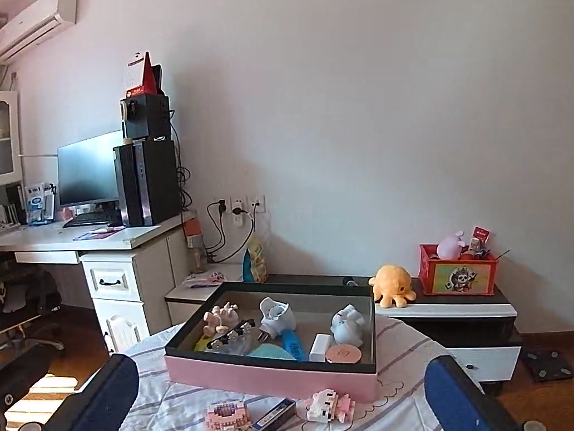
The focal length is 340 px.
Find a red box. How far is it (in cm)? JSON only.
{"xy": [441, 275], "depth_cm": 128.9}
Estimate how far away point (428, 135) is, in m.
1.32
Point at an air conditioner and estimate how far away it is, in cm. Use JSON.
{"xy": [52, 14], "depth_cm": 132.5}
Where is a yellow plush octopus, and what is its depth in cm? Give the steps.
Pixel: (391, 285)
Edges: (384, 265), (400, 307)
Span in pixels = sqrt((400 - 384)**2 + (307 - 265)**2) = 45 px
True span ~ 17.3 cm
Depth = focal length * true span / span in pixels = 340 * 17.3 / 45 = 130.7 cm
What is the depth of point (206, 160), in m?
1.58
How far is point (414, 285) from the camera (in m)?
1.42
